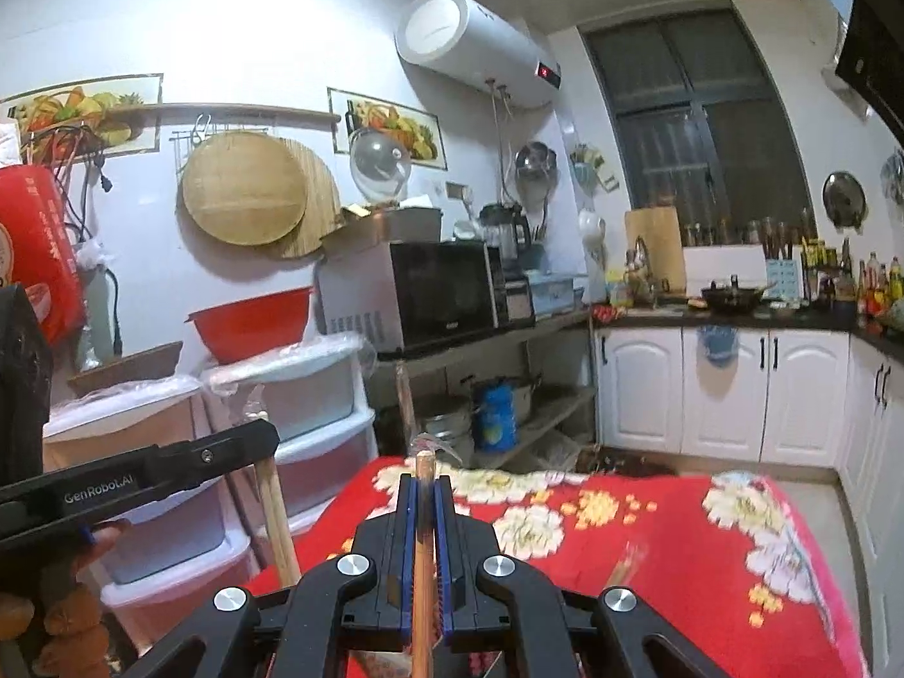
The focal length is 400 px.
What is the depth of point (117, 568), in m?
0.512
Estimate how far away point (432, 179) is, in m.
1.448
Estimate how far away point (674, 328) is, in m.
1.405
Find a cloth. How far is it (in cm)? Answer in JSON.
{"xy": [732, 567], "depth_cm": 33.1}
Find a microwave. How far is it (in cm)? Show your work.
Location: (414, 297)
Edges: (414, 241), (435, 349)
Apparent size = √((435 − 414)² + (349 − 241)²) = 110 px
Actual size ≈ 27.5 cm
Depth = focal length × actual size / apparent size = 400 × 27.5 / 110 = 100.0 cm
